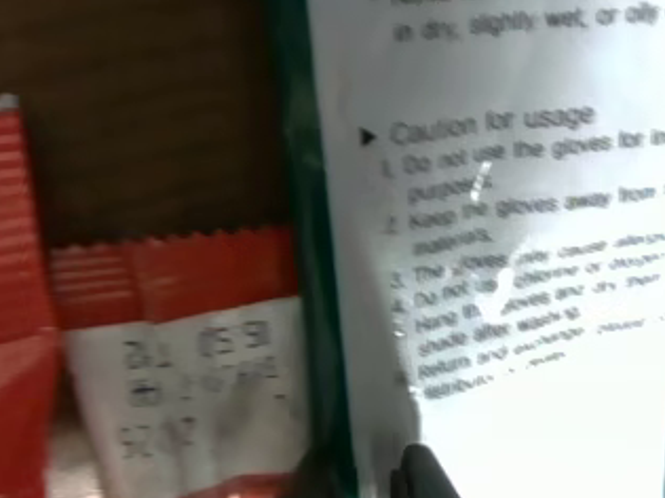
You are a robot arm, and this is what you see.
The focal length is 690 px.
The surface at (x=621, y=382) lies at a distance from the surface at (x=300, y=112) of about 6.6 cm.
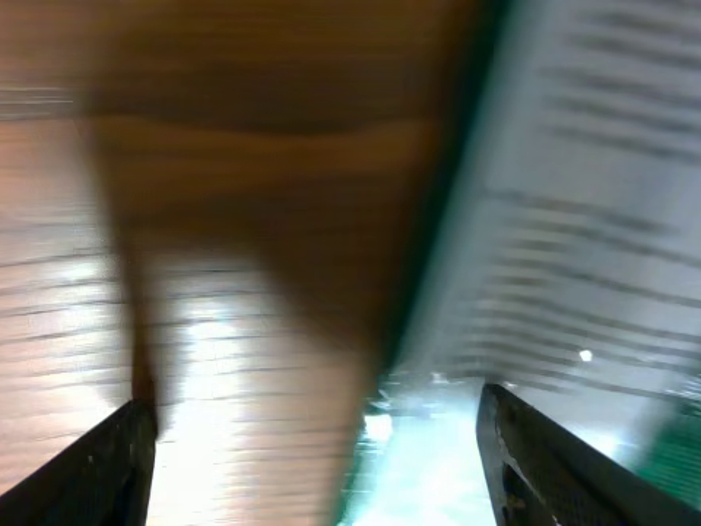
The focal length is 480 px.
The surface at (x=501, y=458) lies at a distance from the surface at (x=675, y=363) of about 5.0 cm.
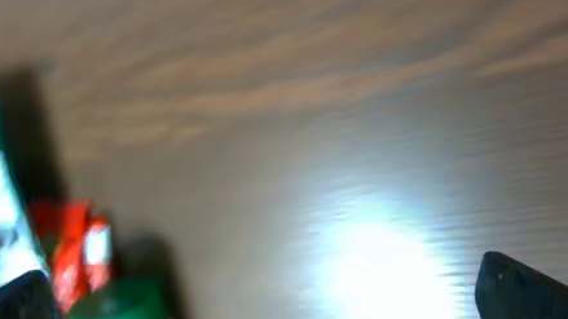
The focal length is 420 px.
The surface at (x=180, y=25) lies at a distance from the surface at (x=32, y=125) of about 17.0 cm.
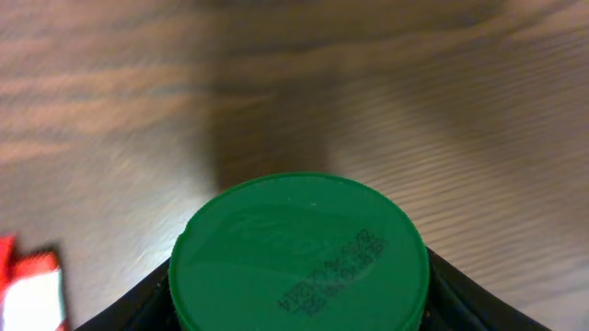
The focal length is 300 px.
The surface at (x=46, y=289) lies at a distance from the surface at (x=167, y=165) of about 8.2 cm.
